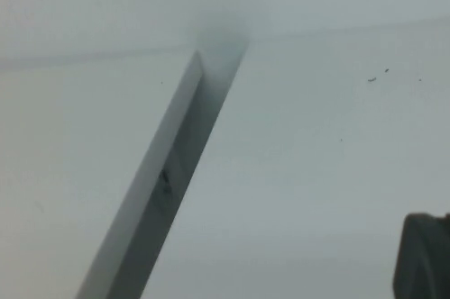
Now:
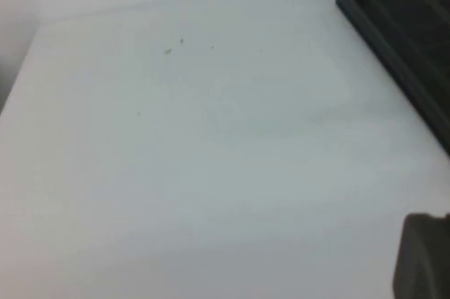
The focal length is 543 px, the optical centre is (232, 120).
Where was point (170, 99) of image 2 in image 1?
[372, 127]
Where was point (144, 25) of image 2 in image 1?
[347, 50]
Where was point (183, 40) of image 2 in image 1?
[387, 69]
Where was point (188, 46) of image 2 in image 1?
[392, 75]
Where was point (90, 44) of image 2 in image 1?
[293, 65]
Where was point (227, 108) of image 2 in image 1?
[434, 143]
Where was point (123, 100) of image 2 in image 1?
[324, 123]
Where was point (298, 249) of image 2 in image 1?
out of view
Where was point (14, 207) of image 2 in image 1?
[223, 212]
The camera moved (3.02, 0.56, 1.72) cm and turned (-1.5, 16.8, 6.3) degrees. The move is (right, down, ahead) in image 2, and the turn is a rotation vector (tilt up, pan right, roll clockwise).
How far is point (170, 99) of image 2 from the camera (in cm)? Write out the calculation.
In image 1: (372, 127)
Lens distortion: small
Corrected for the turn = (372, 127) rotated by (1.5, -16.8, -6.3) degrees = (209, 106)
Disparity in x = 209 - 170 = 39 px
Pixels from centre = 209 - 232 = -23 px
Depth = (focal length · move right - pixels from centre · move ahead) / disparity = (543 · 3.02 - (-23) · 1.72) / 39 = (1639.86 - (-39.56)) / 39 = 1679.42 / 39 = 43.1 cm
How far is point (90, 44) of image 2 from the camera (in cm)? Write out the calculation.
In image 1: (293, 65)
Lens distortion: small
Corrected for the turn = (293, 65) rotated by (1.5, -16.8, -6.3) degrees = (125, 52)
Disparity in x = 125 - 90 = 35 px
Pixels from centre = 125 - 232 = -107 px
Depth = (focal length · move right - pixels from centre · move ahead) / disparity = (543 · 3.02 - (-107) · 1.72) / 35 = (1639.86 - (-184.04)) / 35 = 1823.9 / 35 = 52.1 cm
